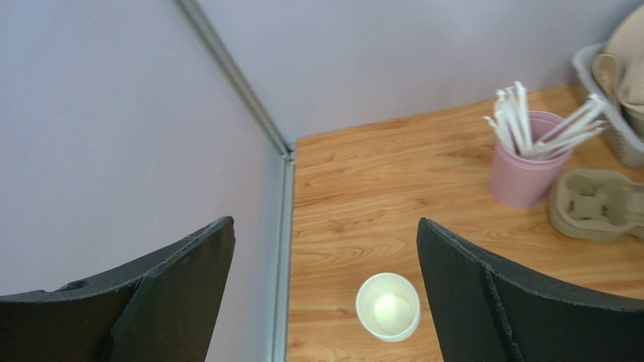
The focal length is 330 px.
When you look at this picture and think about how far things are from the camera, which would you say is nearer, the spot at pixel x=222, y=140 or the spot at pixel x=358, y=155?
[A] the spot at pixel x=358, y=155
[B] the spot at pixel x=222, y=140
B
Which sits further from the lens, the spot at pixel x=142, y=234 or the spot at pixel x=374, y=312?
[A] the spot at pixel x=142, y=234
[B] the spot at pixel x=374, y=312
B
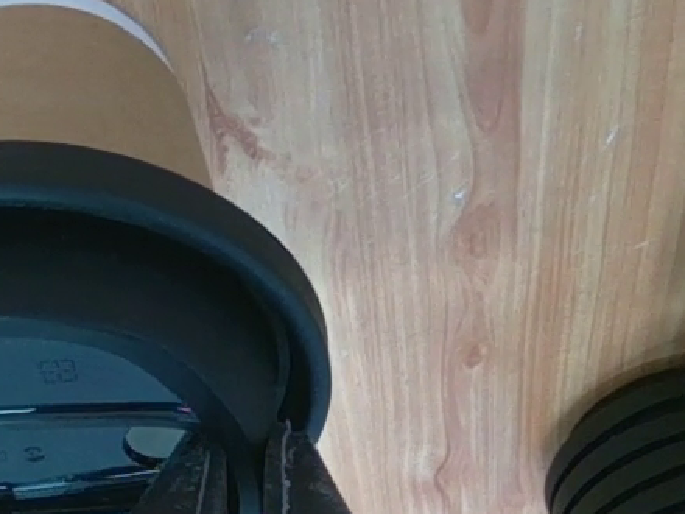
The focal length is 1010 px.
When you look at this picture and think about how far things are from the camera, which would you say is nearer, the spot at pixel x=50, y=147 or the spot at pixel x=456, y=313?
[A] the spot at pixel x=456, y=313
[B] the spot at pixel x=50, y=147
B
Which sits further from the lens, the spot at pixel x=498, y=64 or the spot at pixel x=673, y=488?
[A] the spot at pixel x=673, y=488
[B] the spot at pixel x=498, y=64
A
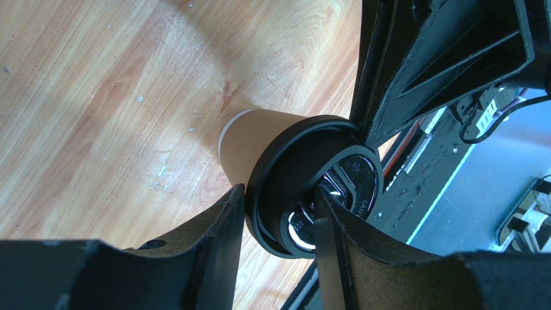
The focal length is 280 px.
When you look at this picture and think about how far things are from the camera, which would you say is nearer, the spot at pixel x=490, y=208 or the spot at pixel x=346, y=70?
[A] the spot at pixel x=490, y=208
[B] the spot at pixel x=346, y=70
B
Which sits further from the lens, the spot at pixel x=202, y=268 or the spot at pixel x=106, y=35?
[A] the spot at pixel x=106, y=35
[B] the spot at pixel x=202, y=268
A
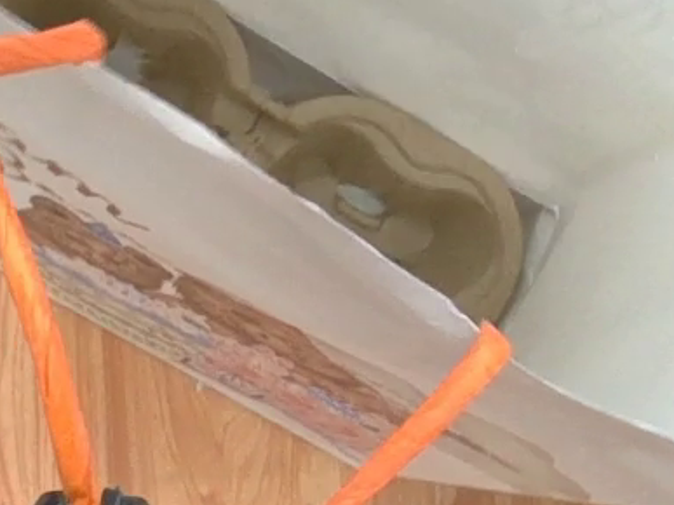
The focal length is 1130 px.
When you look at this picture and think about how far things are from the camera, which would you say is nearer, the spot at pixel x=117, y=336 or the spot at pixel x=636, y=321?
[A] the spot at pixel x=117, y=336
[B] the spot at pixel x=636, y=321
B
